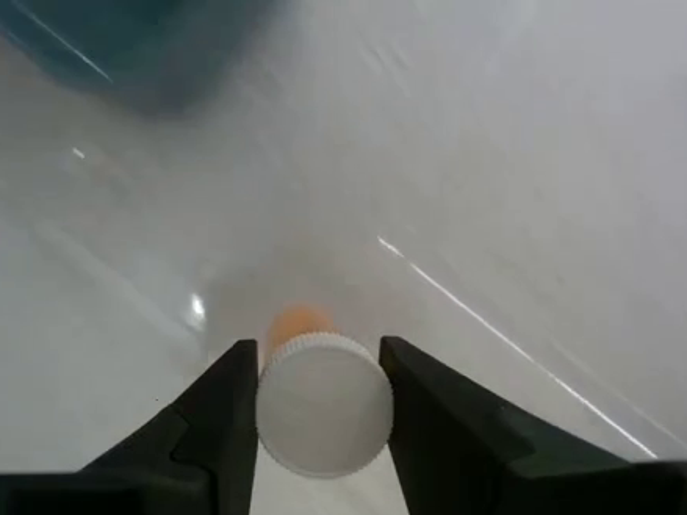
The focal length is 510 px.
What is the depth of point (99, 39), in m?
0.24
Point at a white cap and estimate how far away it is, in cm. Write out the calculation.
Pixel: (323, 399)
Opposite edges: (324, 334), (324, 476)
Apparent size = 476 - 334 = 142 px
Actual size ~ 2.6 cm
Depth = focal length * actual size / apparent size = 510 * 2.6 / 142 = 9.3 cm
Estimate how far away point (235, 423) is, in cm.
7.2
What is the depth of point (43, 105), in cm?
24.2
